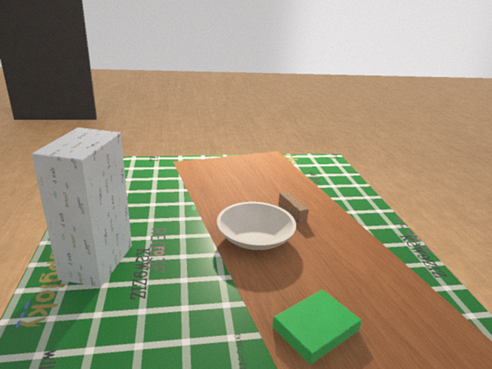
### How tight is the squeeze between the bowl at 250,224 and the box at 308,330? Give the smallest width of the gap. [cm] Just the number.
9

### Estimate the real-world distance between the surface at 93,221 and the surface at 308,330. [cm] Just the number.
26

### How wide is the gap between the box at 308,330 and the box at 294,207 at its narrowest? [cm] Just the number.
17

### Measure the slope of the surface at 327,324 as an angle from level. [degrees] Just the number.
0

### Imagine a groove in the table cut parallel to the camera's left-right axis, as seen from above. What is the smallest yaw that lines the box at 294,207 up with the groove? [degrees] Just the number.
63

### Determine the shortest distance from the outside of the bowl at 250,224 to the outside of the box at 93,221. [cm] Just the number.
12

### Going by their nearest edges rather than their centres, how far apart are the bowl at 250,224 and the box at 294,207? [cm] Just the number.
3

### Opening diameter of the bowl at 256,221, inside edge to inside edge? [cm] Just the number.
11

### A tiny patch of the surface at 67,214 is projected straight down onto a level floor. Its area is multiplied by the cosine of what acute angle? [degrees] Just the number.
90

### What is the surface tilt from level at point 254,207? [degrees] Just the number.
58

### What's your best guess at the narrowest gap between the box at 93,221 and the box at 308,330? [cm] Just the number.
21

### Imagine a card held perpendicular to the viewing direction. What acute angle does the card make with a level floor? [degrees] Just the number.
63

